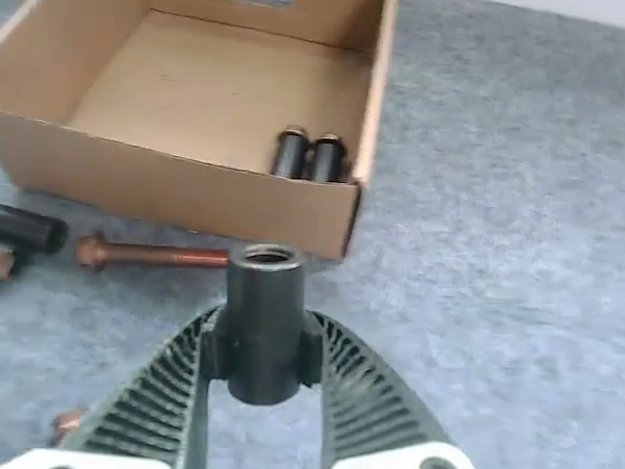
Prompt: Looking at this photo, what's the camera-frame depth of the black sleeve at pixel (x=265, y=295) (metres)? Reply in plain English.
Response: Approximately 0.107 m.

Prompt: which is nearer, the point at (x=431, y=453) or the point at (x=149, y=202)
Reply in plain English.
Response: the point at (x=431, y=453)

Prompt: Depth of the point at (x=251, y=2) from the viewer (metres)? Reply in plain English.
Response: Roughly 0.330 m.

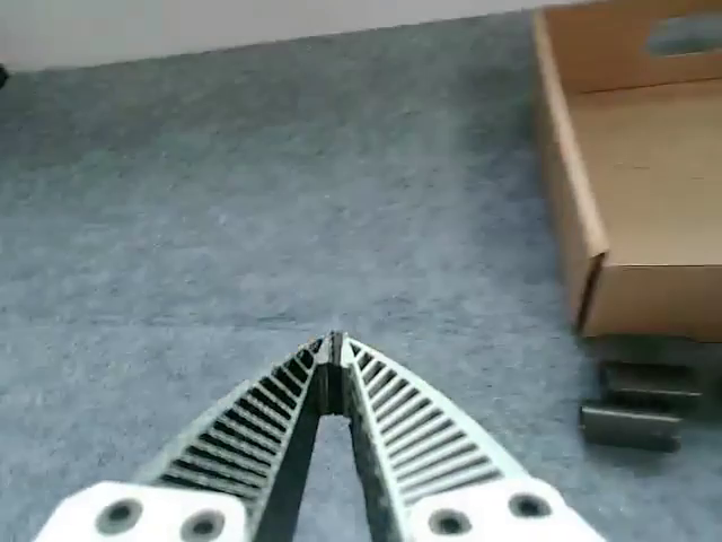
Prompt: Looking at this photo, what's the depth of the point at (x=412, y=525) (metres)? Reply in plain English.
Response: Approximately 0.070 m.

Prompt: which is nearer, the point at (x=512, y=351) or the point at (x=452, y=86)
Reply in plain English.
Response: the point at (x=512, y=351)

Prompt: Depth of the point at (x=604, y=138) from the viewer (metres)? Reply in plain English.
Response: Roughly 0.296 m.

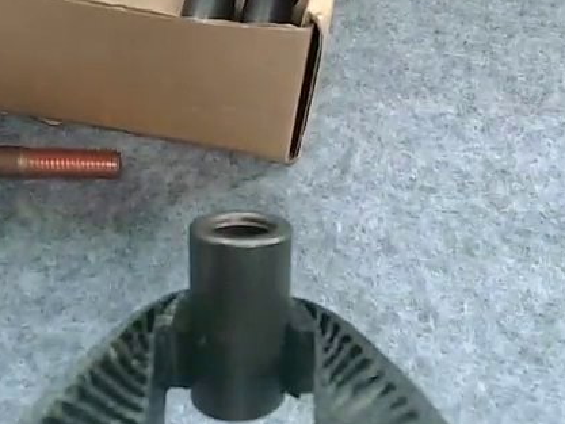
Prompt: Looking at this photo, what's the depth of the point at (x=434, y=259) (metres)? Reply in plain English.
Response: Approximately 0.192 m.

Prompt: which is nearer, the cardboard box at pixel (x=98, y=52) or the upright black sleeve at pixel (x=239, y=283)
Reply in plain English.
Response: the upright black sleeve

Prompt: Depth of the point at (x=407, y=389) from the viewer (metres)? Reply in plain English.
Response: Roughly 0.097 m.

